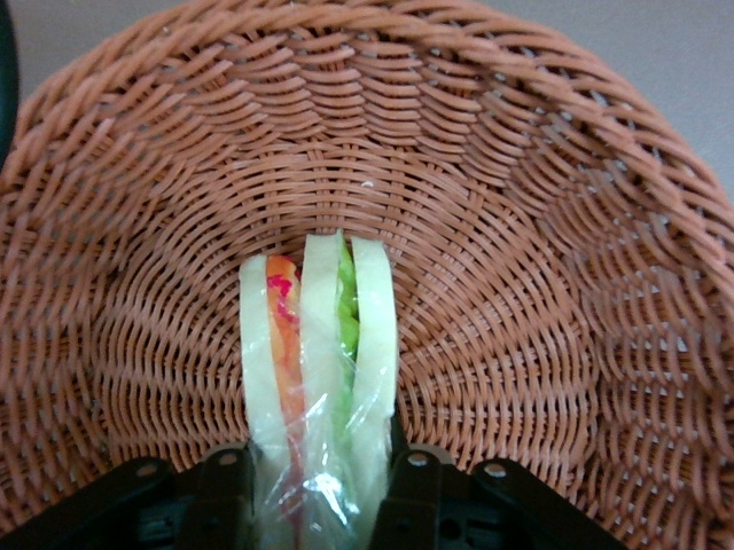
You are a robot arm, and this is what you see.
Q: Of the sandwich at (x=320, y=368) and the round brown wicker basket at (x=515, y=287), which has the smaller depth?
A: the sandwich
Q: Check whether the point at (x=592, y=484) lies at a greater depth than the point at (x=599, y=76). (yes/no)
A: yes
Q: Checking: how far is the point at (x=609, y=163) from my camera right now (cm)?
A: 13.4 cm
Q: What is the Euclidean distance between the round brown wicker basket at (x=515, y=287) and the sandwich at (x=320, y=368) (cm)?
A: 8.7 cm
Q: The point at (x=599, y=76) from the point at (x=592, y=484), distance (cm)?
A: 15.4 cm
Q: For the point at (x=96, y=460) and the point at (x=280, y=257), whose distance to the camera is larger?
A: the point at (x=96, y=460)
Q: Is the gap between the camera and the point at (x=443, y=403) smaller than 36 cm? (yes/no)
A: yes
